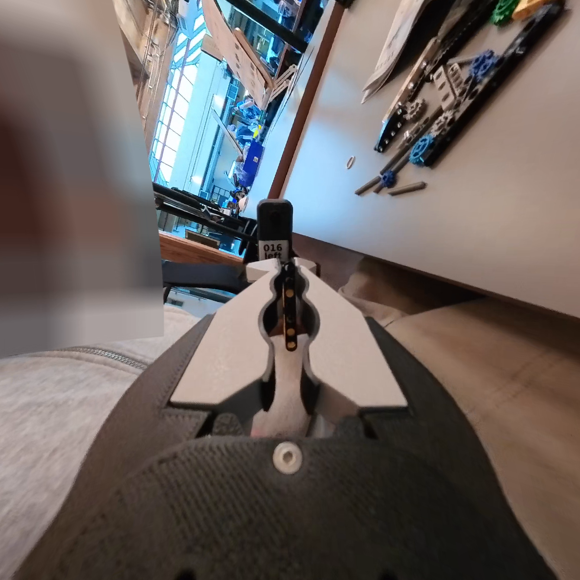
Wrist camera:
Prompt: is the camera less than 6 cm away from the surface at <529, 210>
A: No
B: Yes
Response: A

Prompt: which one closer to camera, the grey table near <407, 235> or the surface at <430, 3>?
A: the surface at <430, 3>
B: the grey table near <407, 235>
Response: B

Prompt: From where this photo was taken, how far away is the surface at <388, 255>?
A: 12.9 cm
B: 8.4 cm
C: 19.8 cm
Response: C

